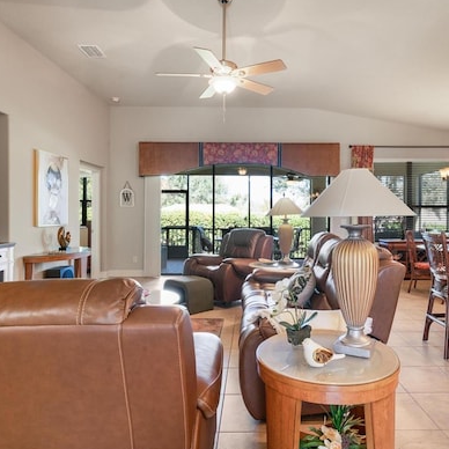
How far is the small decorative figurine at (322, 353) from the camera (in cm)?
152.8
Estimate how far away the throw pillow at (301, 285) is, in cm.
214.9
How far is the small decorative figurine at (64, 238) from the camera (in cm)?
480.5
